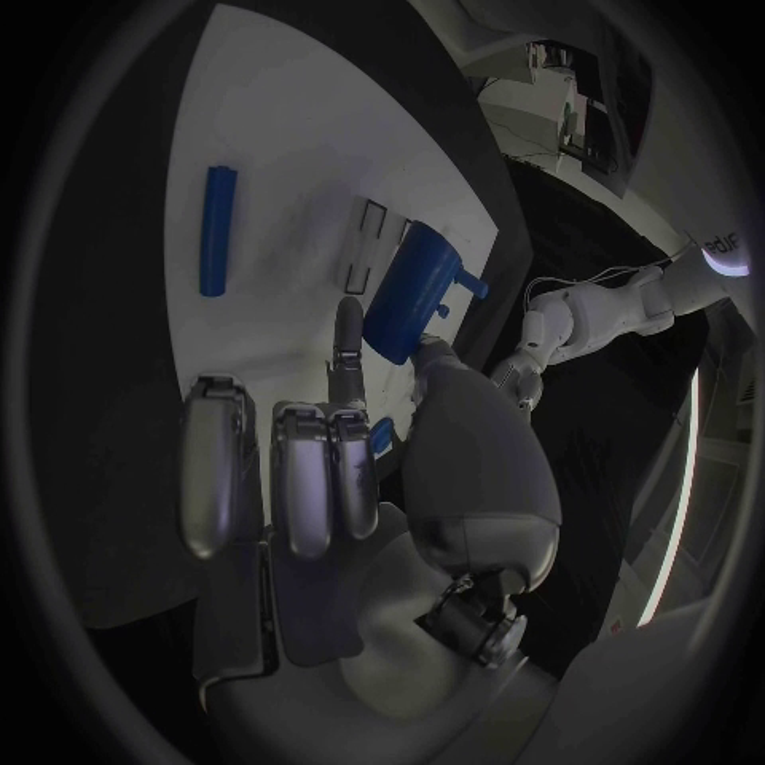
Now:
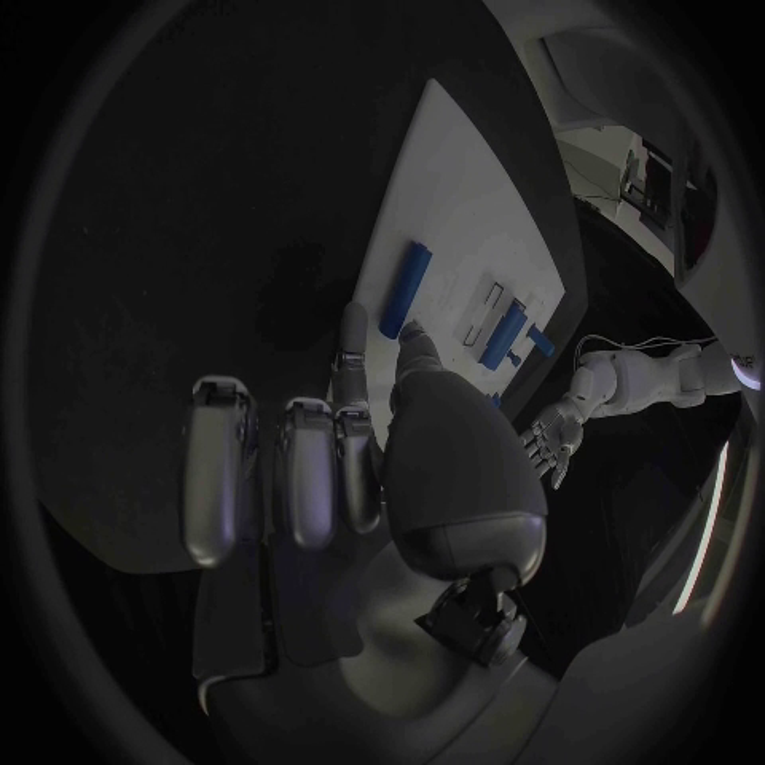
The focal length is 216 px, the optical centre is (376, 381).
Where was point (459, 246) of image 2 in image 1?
[303, 166]
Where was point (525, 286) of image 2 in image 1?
[435, 216]
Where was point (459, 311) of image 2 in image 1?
[334, 253]
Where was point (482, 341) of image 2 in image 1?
[378, 287]
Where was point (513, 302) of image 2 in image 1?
[411, 227]
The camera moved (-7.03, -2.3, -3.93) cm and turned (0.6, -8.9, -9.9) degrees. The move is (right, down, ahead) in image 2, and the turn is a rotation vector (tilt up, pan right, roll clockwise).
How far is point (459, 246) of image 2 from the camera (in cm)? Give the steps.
Match in image 1: (303, 166)
Lens distortion: too large to triangulate
Estimated depth ≈ 14.0 cm
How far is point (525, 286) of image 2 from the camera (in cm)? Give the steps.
Match in image 1: (435, 216)
Lens distortion: too large to triangulate
Estimated depth ≈ 21.2 cm
